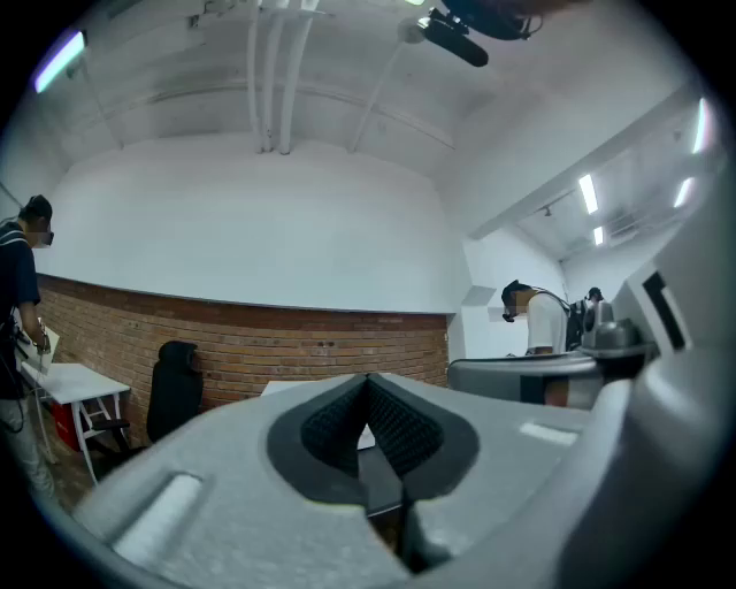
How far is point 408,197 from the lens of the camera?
1.658m

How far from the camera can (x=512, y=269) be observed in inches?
82.94

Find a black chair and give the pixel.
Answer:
(175,390)

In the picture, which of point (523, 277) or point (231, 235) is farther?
point (523, 277)

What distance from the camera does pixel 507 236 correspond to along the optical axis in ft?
7.762

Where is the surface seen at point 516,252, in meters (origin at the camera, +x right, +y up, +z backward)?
(2.496, 0.670, -2.369)

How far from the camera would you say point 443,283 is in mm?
1510

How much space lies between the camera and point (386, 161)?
5.658 feet

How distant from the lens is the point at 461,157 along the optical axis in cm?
152.8

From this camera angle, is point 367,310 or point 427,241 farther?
point 427,241

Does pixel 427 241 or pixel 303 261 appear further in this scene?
pixel 427 241

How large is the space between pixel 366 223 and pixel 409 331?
38.11 inches

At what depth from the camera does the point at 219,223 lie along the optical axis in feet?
3.057

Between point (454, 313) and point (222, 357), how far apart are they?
1844 mm

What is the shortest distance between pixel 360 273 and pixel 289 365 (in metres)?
0.796

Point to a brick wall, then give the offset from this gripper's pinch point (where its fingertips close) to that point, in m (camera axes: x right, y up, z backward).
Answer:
(288, 339), offset (-0.545, -0.265, -0.956)

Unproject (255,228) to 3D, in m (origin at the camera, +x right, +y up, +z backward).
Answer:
(-0.777, 0.438, -1.027)

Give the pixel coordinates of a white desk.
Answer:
(76,382)

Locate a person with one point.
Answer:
[20,289]

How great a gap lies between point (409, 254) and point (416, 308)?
467 millimetres

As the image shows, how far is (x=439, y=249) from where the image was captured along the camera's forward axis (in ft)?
5.282
